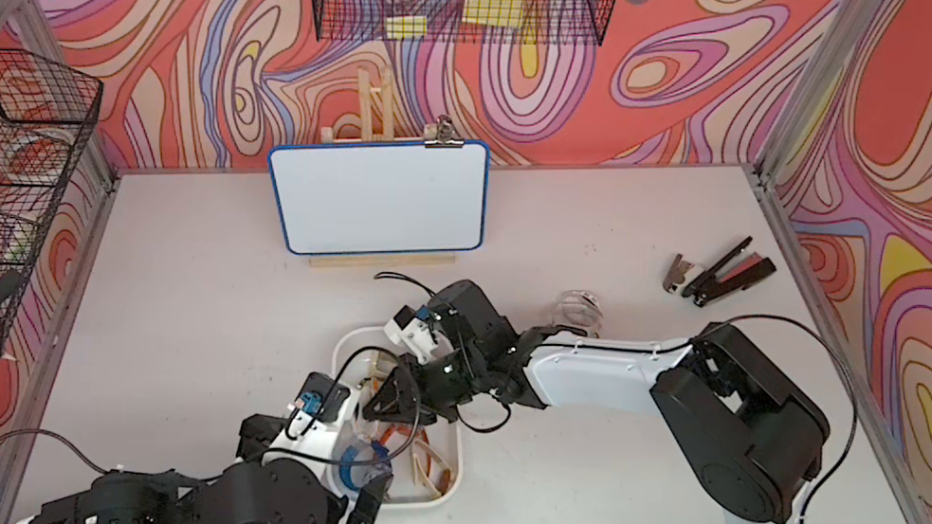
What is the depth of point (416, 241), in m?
1.049
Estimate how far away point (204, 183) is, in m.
1.244
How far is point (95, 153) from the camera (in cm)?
120.6
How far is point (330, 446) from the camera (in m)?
0.556
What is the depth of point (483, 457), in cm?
91.5
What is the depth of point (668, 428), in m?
0.536
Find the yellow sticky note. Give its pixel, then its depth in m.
(502, 7), 0.913 m
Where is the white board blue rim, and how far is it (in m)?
(330, 199), 0.988 m
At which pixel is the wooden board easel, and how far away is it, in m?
(372, 107), 0.906 m
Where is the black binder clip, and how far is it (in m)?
(444, 138), 0.908 m
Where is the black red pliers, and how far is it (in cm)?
(703, 284), 104.5 cm
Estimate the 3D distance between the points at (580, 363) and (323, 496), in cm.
27.7
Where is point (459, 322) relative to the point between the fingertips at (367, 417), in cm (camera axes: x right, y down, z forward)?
10.7, -13.5, -12.2
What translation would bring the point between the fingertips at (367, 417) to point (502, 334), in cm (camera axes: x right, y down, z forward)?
15.6, -12.0, -10.9
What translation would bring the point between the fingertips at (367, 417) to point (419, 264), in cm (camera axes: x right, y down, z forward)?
7.0, -18.5, 18.5
